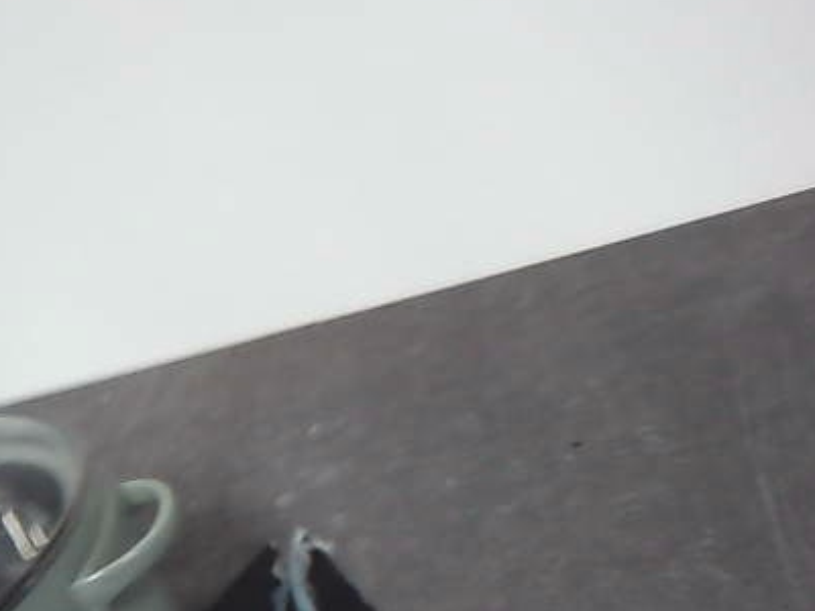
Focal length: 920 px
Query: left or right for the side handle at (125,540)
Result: Left
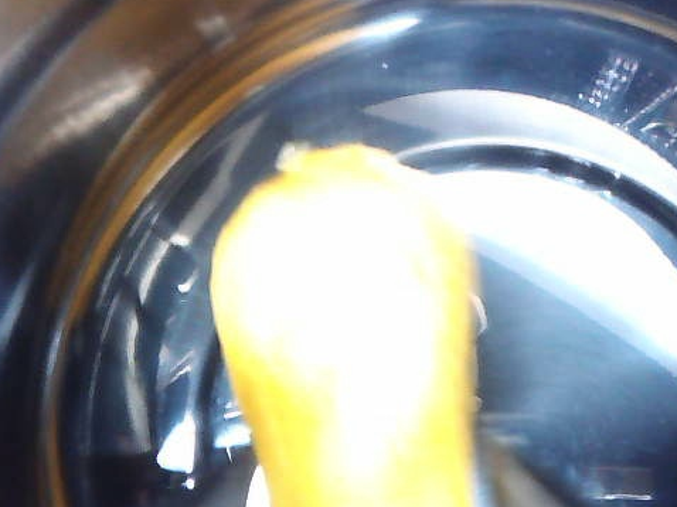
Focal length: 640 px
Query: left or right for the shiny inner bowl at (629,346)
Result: Right
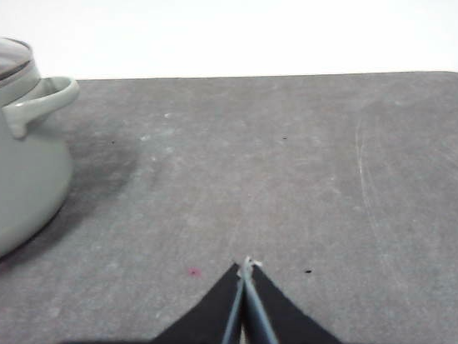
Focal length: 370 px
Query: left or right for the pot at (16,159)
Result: Left
